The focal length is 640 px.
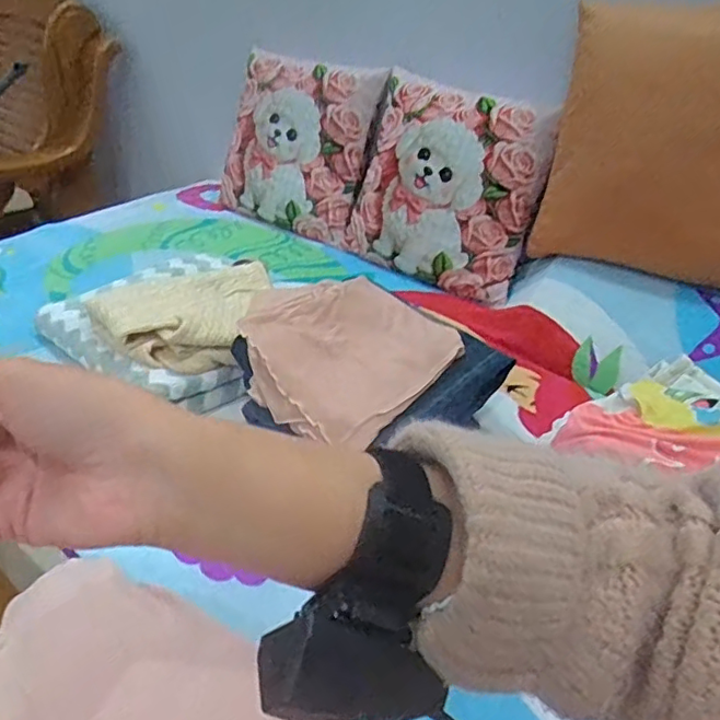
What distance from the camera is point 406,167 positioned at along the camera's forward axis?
110.7cm

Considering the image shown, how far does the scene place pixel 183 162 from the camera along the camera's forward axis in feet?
5.963

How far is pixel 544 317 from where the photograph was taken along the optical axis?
3.151 ft

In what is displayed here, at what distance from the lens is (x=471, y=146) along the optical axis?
1.016 meters

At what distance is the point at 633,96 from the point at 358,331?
0.533 meters

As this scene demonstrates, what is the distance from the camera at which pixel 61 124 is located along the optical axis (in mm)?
1651

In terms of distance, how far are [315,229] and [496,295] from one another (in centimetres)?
41.4

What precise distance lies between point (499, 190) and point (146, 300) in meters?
0.569

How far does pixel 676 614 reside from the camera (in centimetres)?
24.4

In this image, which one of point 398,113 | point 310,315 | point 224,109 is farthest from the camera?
point 224,109

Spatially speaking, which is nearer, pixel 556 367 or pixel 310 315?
pixel 310 315

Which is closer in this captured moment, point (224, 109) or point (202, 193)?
point (202, 193)

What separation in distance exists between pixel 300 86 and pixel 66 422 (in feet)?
3.804

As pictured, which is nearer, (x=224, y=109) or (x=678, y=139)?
(x=678, y=139)

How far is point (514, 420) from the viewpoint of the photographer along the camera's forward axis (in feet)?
2.818

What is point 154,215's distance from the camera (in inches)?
55.18

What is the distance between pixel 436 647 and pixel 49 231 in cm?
134.6

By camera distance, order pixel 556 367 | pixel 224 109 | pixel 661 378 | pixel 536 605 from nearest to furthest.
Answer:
1. pixel 536 605
2. pixel 661 378
3. pixel 556 367
4. pixel 224 109

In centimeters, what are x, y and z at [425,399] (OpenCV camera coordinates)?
(7.8, 4.8, 76.0)

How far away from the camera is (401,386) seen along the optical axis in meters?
0.733

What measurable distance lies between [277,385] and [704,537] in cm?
53.0

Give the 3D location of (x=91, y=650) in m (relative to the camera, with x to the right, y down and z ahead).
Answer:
(-0.237, 0.256, 0.561)

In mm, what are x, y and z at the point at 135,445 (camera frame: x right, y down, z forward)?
(-78, 30, 220)
